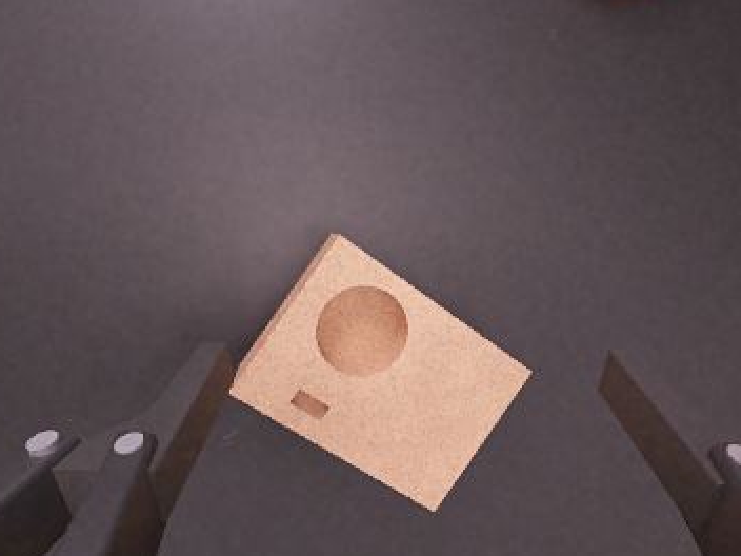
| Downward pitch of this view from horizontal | 78 deg |
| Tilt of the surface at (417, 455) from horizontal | 0 deg |
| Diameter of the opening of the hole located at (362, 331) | 3.1 centimetres |
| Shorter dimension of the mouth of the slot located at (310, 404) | 0.6 centimetres |
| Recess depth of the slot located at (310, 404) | 0.5 centimetres |
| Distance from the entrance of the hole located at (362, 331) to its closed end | 1.6 centimetres |
